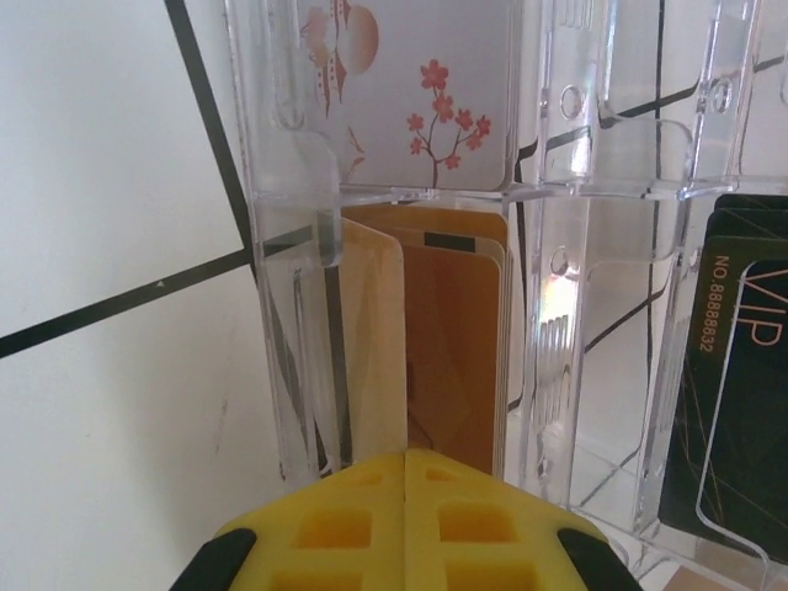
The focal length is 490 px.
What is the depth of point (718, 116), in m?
0.258
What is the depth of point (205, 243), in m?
0.111
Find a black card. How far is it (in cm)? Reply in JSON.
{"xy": [743, 283], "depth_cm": 11.2}
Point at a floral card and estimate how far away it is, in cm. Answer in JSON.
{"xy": [409, 83], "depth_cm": 9.6}
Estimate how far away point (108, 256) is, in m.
0.100
